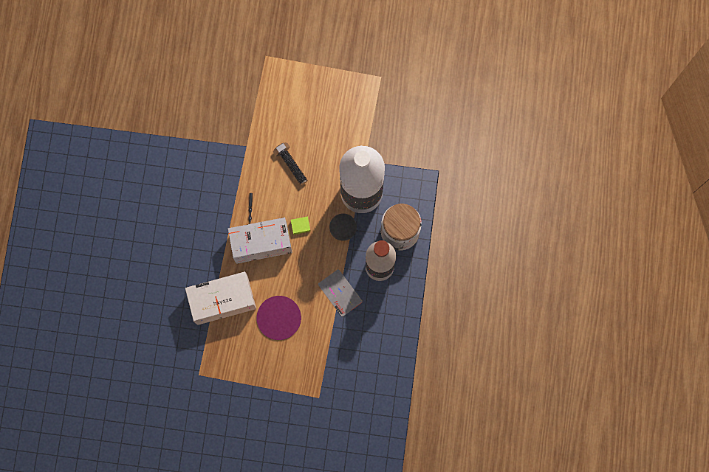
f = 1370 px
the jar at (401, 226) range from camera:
276 centimeters
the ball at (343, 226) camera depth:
282 centimeters
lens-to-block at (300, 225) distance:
286 centimeters
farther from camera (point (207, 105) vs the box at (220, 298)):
Point (207, 105)
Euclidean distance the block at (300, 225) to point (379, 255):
29 centimeters
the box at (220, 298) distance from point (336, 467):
42 centimeters
